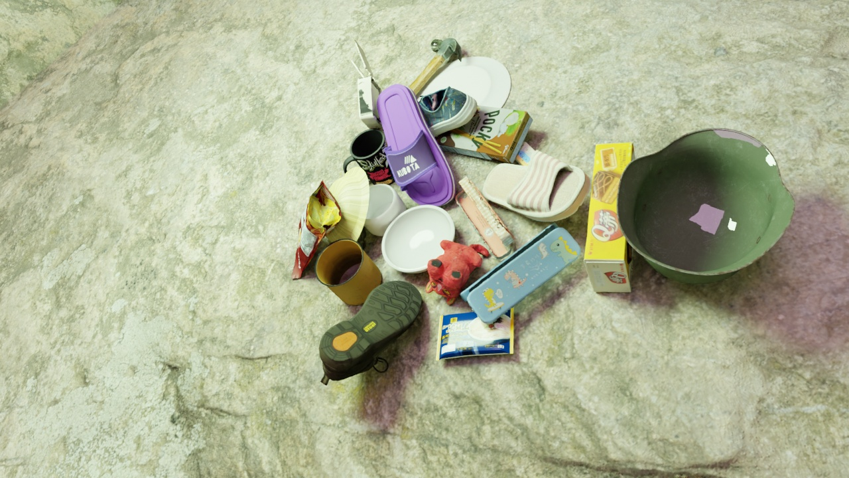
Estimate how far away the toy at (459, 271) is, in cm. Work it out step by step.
Endpoints: (477, 244), (438, 294)
Actual size ≈ 11.5 cm
Size in pixels = √((477 − 438)² + (294 − 244)²) = 63 px
Focal length ≈ 610 px
Depth = focal length × actual size ÷ size in pixels = 610 × 11.5 ÷ 63 = 111.3 cm
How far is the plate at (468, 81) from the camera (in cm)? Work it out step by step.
Endpoints: (422, 110), (508, 71)
Actual size ≈ 21.3 cm
Size in pixels = √((508 − 422)² + (110 − 71)²) = 94 px
Depth = focal length × actual size ÷ size in pixels = 610 × 21.3 ÷ 94 = 138.2 cm
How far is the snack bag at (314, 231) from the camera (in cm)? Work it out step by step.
Endpoints: (339, 206), (291, 276)
Actual size ≈ 17.1 cm
Size in pixels = √((339 − 291)² + (276 − 206)²) = 85 px
Depth = focal length × actual size ÷ size in pixels = 610 × 17.1 ÷ 85 = 122.7 cm
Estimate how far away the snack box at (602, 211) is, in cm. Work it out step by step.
Endpoints: (609, 143), (607, 292)
Actual size ≈ 24.5 cm
Size in pixels = √((609 − 607)² + (292 − 143)²) = 149 px
Depth = focal length × actual size ÷ size in pixels = 610 × 24.5 ÷ 149 = 100.3 cm
